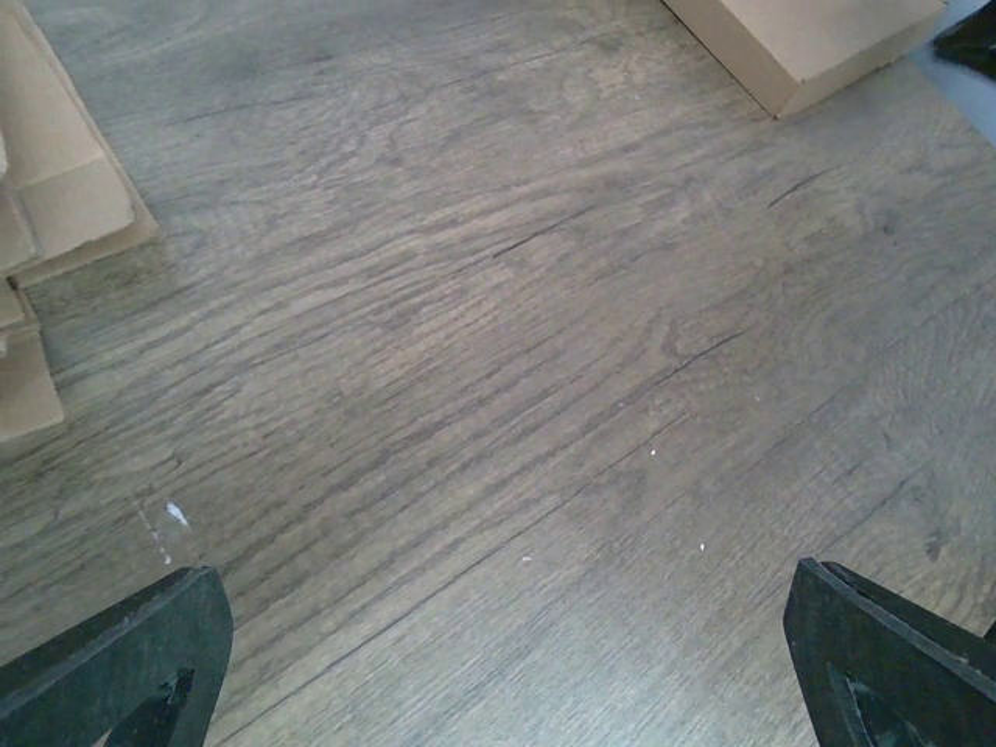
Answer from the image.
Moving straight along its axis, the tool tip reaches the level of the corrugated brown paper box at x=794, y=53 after 38 cm.
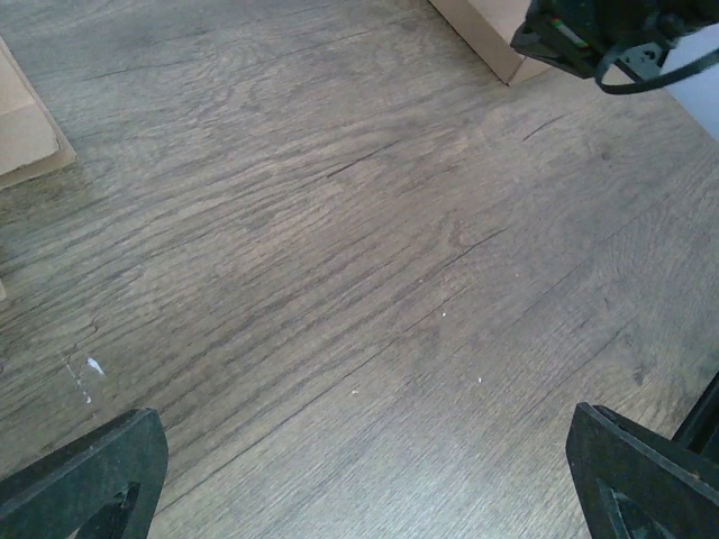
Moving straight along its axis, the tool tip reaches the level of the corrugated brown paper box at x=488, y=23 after 39 cm.
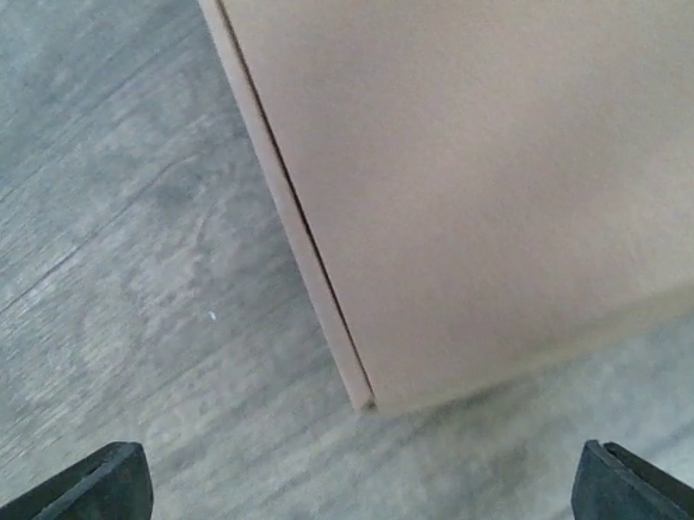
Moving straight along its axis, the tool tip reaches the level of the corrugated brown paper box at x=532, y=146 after 5 cm.
